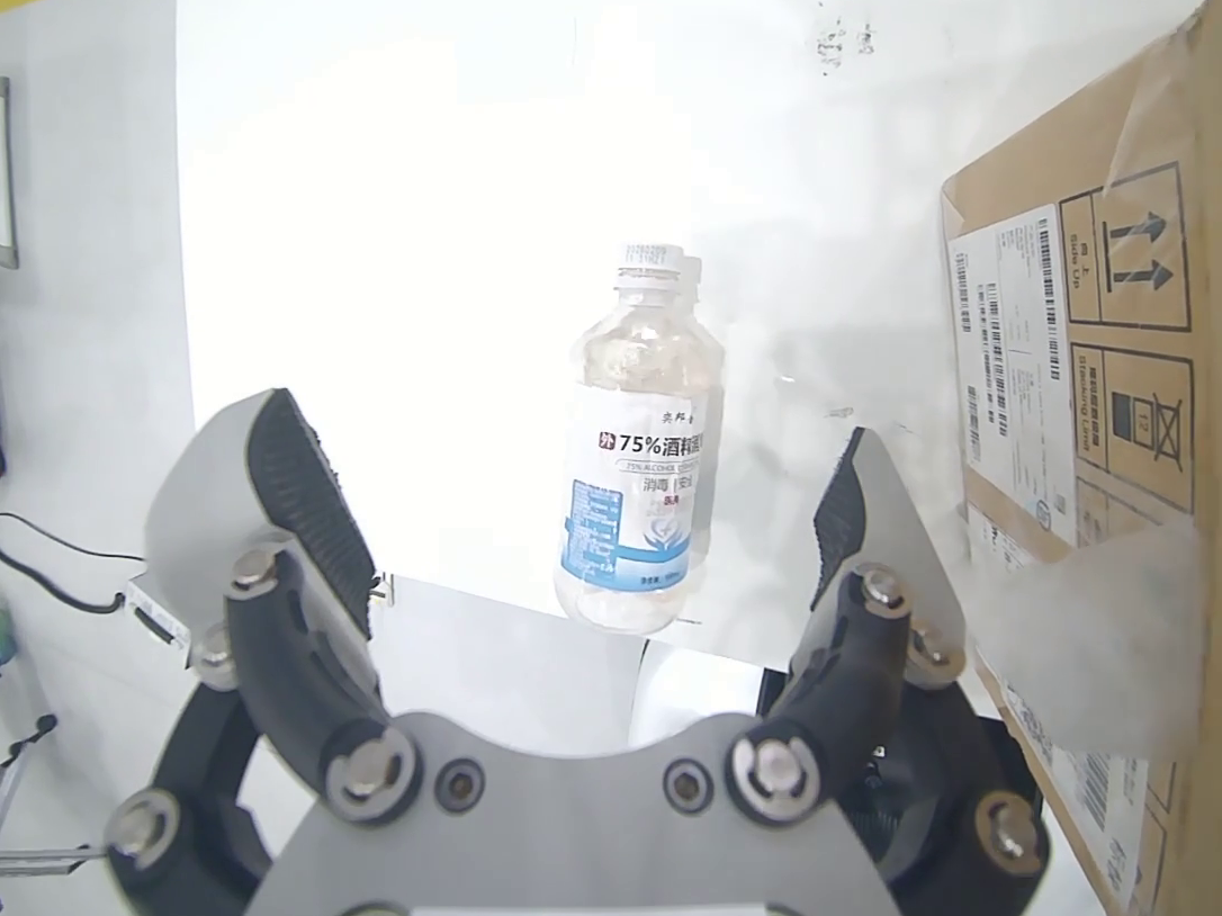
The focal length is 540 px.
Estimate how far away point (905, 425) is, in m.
0.255
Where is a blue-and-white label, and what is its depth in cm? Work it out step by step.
Pixel: (632, 457)
Edges: (622, 589), (641, 393)
Size in the image = sqrt((641 - 622)^2 + (589 - 393)^2) = 197 px
Physical size: about 8.8 cm
Distance from the camera = focal length * physical size / size in the image = 540 * 8.8 / 197 = 24.1 cm
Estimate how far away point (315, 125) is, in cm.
31.8
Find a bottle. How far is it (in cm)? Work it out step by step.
Pixel: (643, 366)
Edges: (618, 630), (656, 244)
Size in the image = sqrt((656 - 618)^2 + (630 - 244)^2) = 388 px
Physical size: about 17.6 cm
Distance from the camera = focal length * physical size / size in the image = 540 * 17.6 / 388 = 24.5 cm
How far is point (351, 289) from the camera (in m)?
0.331
